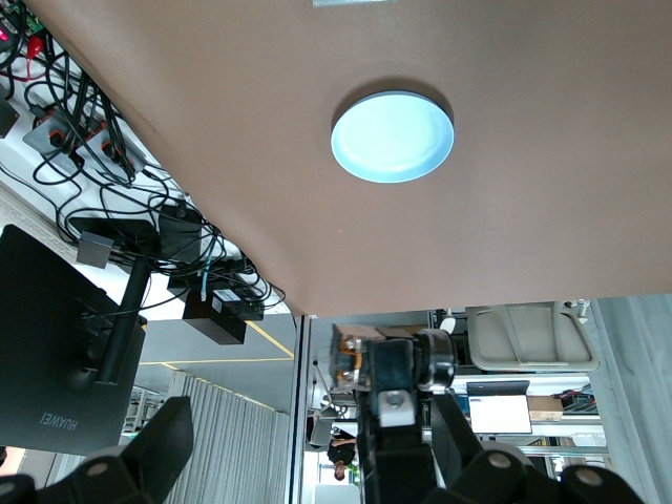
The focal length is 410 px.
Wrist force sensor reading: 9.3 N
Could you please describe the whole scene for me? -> This looks like an indoor robotics workspace seen upside down, with a brown tabletop filling the upper part of the photo. There is a tangle of black cables and boxes beside a black monitor on the left, and dark robot parts along the bottom. Curtains, shelves and a person in dark clothing can be seen in the background.
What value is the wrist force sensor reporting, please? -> 9.3 N
I'd like to know the distance between the monitor at [54, 335] and the point at [552, 298]. (in centimeters) -> 122.8 centimetres.
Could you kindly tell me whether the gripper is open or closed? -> The gripper appears to be open.
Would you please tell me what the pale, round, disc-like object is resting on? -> It is resting on the brown tabletop.
